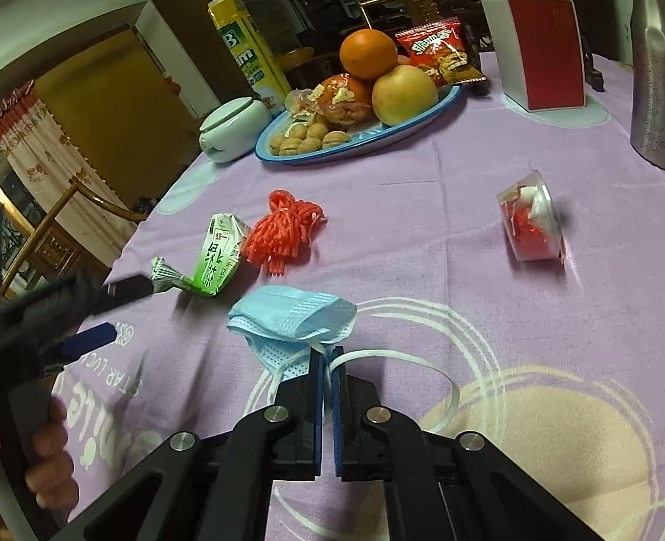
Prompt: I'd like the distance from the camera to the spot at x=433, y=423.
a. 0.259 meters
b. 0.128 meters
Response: b

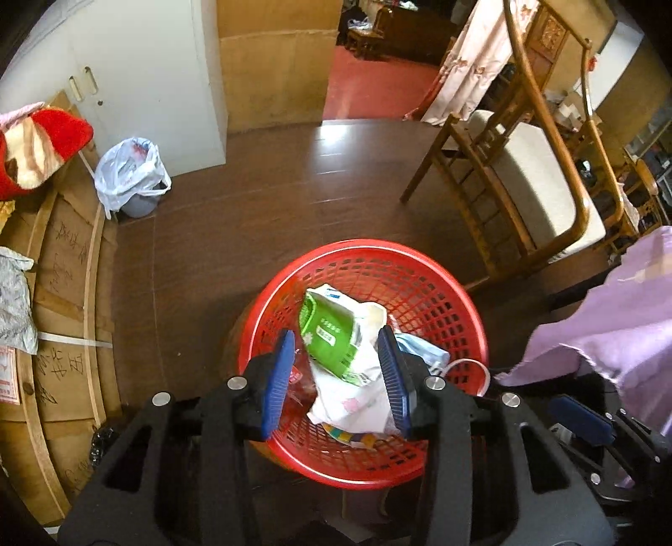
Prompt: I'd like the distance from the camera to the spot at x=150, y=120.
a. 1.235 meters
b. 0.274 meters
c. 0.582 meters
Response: c

